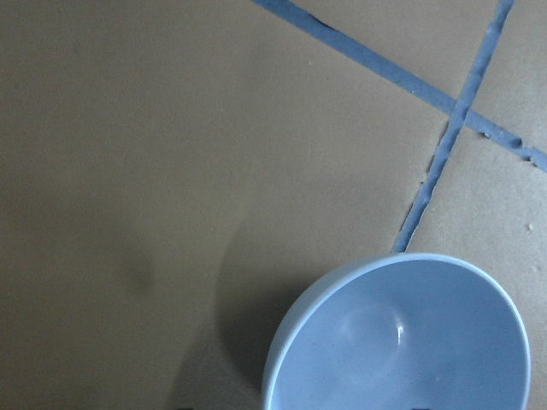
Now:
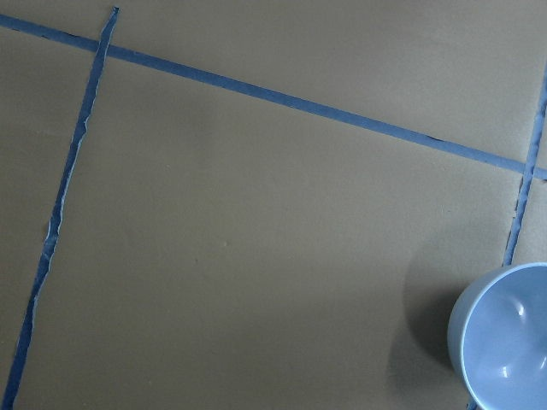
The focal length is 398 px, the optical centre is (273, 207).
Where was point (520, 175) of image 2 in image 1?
[446, 117]
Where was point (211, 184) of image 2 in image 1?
out of view
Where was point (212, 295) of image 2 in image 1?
out of view
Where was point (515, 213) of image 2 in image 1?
[426, 177]
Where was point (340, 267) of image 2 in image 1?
[107, 214]
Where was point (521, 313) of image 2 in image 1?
[400, 335]
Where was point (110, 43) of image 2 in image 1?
out of view
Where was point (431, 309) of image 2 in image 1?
[261, 308]
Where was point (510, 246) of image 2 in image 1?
[407, 227]
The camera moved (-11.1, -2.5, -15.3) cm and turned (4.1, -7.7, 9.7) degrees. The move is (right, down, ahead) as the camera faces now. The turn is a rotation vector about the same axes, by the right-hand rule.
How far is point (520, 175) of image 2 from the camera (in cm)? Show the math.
Same point in image 1: (446, 117)
Lens distortion: small
Without the rotation = (446, 117) rotated by (-4.1, 7.7, -9.7) degrees = (493, 108)
Parallax in y = 108 - 175 = -67 px
Pixels from centre = 108 - 207 = -99 px
Depth = (focal length * move down - pixels from centre * move ahead) / parallax = (398 * (-2.5) - (-99) * (-15.3)) / (-67) = (-995 - 1514.7) / (-67) = -2509.7 / (-67) = 37.5 cm
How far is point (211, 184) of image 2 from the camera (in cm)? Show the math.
Same point in image 1: out of view, so can't triangulate
Depth ~ 34.4 cm
